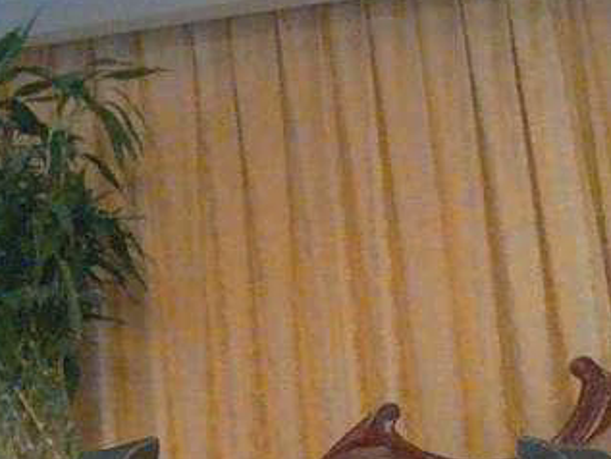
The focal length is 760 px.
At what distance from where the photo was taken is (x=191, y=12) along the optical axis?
9.194 feet

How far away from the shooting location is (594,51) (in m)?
2.774

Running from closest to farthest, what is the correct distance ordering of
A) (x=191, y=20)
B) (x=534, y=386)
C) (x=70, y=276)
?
(x=70, y=276) → (x=534, y=386) → (x=191, y=20)

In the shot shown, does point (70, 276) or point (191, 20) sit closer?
point (70, 276)

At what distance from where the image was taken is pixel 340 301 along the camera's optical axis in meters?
2.723

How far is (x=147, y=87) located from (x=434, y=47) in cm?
108.9

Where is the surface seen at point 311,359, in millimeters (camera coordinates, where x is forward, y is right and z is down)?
(2725, 22, 473)

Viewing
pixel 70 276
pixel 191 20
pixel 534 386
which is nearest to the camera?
pixel 70 276

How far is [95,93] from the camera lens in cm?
289.5

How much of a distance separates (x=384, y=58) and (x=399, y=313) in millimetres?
939

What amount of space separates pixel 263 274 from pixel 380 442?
0.875 metres

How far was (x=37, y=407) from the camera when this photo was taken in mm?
2111

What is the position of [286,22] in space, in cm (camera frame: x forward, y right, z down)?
(291.7, -7.2, -77.9)

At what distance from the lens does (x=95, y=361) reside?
2796 millimetres

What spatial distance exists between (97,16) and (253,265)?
41.11 inches

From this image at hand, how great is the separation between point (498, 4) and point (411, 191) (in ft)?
2.478

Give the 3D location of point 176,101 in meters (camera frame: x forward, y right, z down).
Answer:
(2.925, -0.491, -0.485)

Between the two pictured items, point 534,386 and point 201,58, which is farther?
point 201,58

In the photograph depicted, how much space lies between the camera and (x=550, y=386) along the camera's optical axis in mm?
2571

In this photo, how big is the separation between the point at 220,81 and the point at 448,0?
35.24 inches

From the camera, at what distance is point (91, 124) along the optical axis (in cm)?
293.6

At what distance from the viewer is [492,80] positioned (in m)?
2.769
